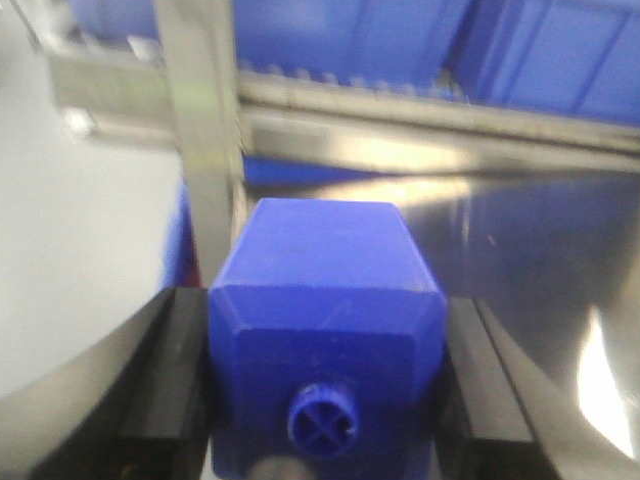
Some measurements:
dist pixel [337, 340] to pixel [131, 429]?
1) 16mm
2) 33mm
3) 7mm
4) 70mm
2
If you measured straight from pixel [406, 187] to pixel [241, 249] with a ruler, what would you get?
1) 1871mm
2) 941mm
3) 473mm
3
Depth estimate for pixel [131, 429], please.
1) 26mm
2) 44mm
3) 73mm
3
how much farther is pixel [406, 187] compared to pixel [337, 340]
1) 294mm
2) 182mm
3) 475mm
3
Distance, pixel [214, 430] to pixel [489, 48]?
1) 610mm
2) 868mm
1
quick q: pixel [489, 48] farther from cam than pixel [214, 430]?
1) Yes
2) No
1
